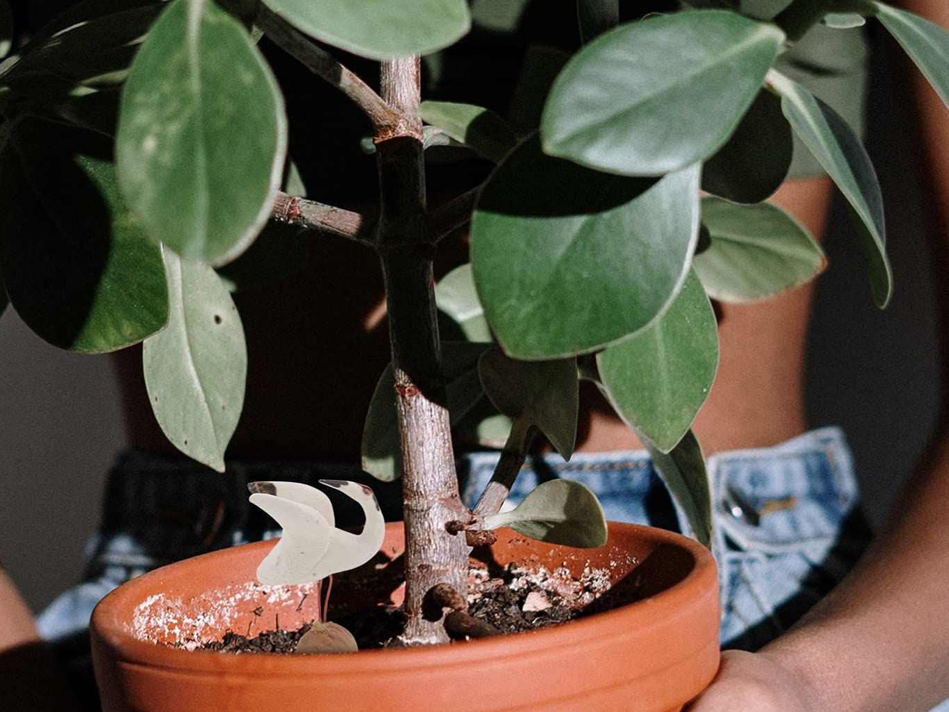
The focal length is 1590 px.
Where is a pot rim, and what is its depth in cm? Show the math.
Position in the image: (407, 655)
Edges: (95, 637), (702, 598)
Span in pixels = √((702 − 95)² + (637 − 598)²) = 608 px
Physical span ≈ 19.1 cm
Depth = focal length × physical span / span in pixels = 1590 × 19.1 / 608 = 49.9 cm
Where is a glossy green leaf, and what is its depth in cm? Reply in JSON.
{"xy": [201, 131], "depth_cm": 42.5}
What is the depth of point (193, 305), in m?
0.59
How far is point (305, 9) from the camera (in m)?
0.43
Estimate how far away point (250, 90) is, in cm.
42.7
